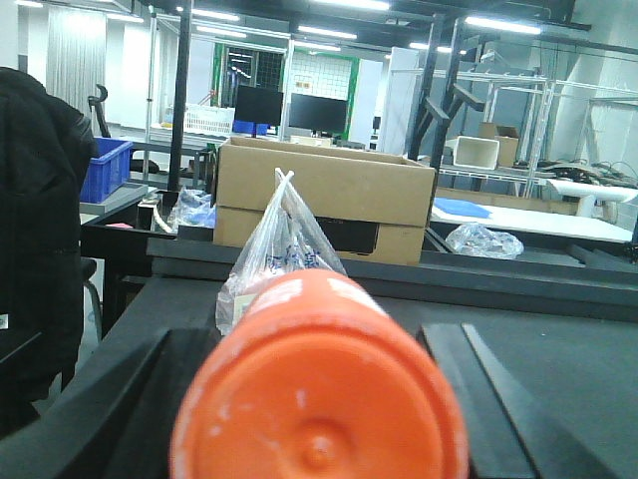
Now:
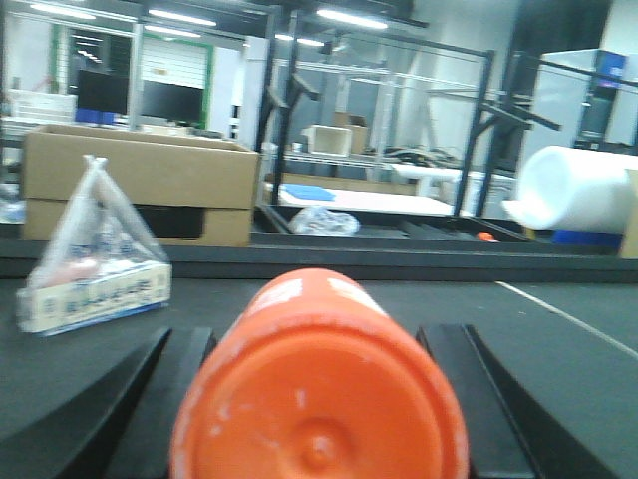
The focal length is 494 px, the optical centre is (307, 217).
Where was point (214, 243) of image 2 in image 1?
[385, 260]
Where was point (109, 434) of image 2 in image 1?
on the gripper
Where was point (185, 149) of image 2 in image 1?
[361, 163]
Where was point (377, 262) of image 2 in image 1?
[560, 293]
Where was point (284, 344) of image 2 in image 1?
moved
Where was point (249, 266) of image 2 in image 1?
[418, 286]
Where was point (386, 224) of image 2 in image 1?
[549, 246]
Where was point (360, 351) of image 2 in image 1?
moved
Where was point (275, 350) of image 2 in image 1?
moved
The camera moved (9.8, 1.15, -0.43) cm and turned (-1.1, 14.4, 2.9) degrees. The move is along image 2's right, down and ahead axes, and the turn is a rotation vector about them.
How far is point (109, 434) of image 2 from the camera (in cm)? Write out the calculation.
Match in image 1: it moves with the camera, so can't triangulate
Depth by eye ≈ 7.9 cm
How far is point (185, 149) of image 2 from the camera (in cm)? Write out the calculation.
Match in image 1: (361, 163)
Lens distortion: small
With the camera's turn undone = (361, 163) rotated by (1.1, -14.4, -2.9) degrees = (233, 154)
Parallax in x = 233 - 185 = 48 px
Pixels from centre = 233 - 307 = -74 px
Depth = (focal length · move right - pixels from centre · move ahead) / parallax = (494 · 9.8 - (-74) · (-0.43)) / 48 = (4841.2 - 31.82) / 48 = 4809.38 / 48 = 100.2 cm
